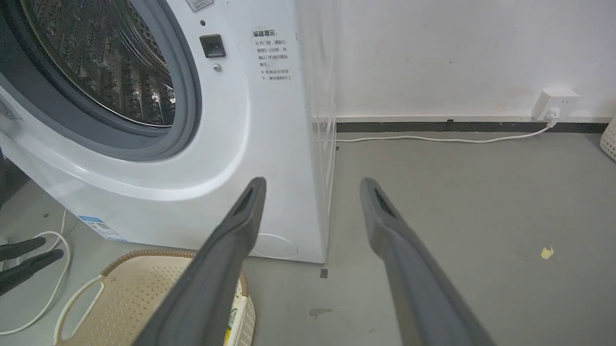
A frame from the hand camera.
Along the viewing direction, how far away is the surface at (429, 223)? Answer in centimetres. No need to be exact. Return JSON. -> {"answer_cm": 60}
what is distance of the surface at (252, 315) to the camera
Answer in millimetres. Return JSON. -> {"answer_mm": 440}
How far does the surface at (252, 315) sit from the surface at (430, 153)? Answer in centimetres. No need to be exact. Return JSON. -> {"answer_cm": 69}
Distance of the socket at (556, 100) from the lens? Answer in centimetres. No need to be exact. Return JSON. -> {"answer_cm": 68}
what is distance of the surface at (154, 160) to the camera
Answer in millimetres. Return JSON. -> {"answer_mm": 391}
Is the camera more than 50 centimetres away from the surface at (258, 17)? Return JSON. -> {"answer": false}
